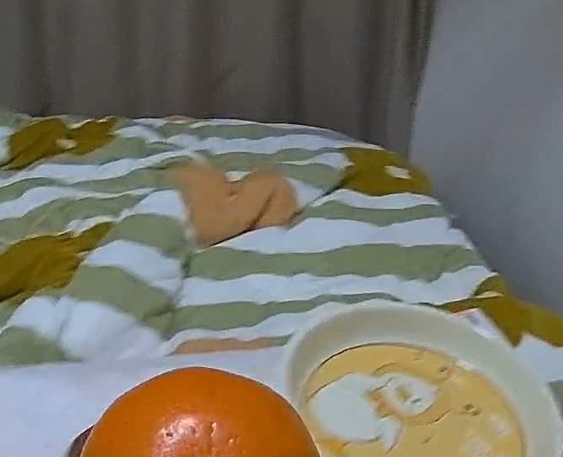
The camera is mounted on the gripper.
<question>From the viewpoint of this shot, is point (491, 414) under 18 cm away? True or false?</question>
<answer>false</answer>
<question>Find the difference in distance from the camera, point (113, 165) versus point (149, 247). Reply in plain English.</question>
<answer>Point (113, 165) is farther by 28.5 cm.</answer>
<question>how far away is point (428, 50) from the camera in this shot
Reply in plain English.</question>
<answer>Maybe 142.3 cm.</answer>
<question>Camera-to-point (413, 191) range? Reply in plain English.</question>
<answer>That's 118.0 cm.</answer>
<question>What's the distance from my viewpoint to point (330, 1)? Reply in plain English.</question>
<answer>Point (330, 1) sits about 147.4 cm away.</answer>
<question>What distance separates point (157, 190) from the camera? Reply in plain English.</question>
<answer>The camera is 98.2 cm from point (157, 190).</answer>
